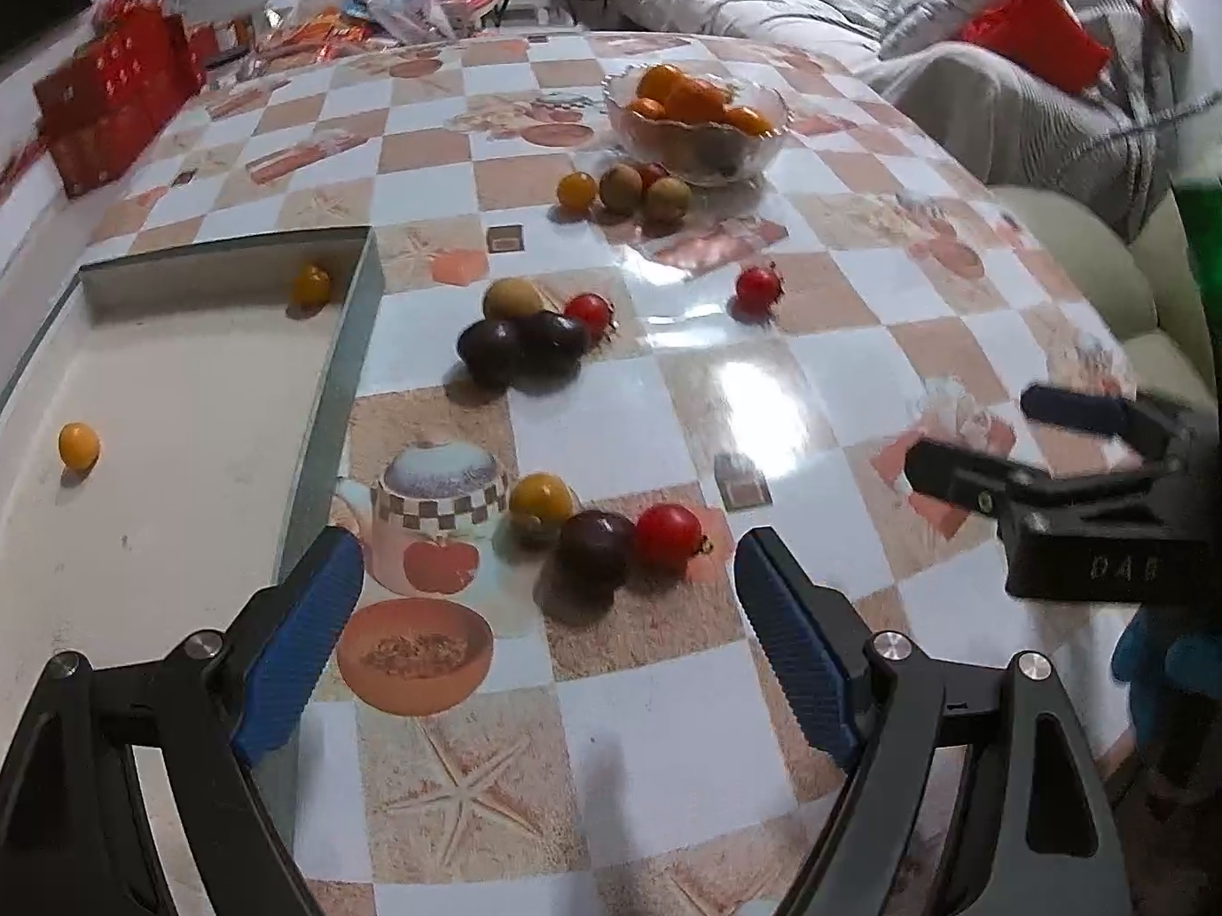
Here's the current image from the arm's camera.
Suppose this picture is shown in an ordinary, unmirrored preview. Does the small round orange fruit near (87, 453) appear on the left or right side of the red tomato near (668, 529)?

left

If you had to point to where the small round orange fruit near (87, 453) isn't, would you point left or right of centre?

right

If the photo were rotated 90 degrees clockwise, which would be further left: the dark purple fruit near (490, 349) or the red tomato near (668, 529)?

the red tomato

